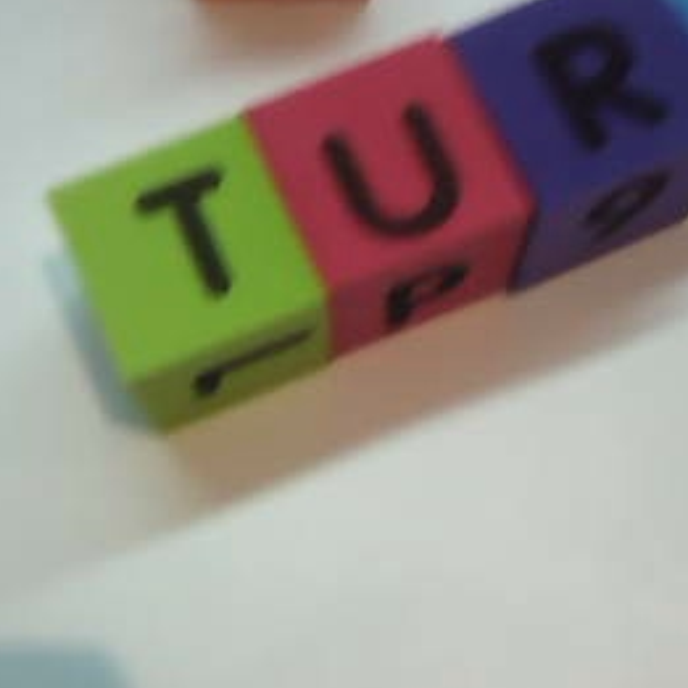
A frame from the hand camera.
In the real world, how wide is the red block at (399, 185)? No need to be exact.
50 mm
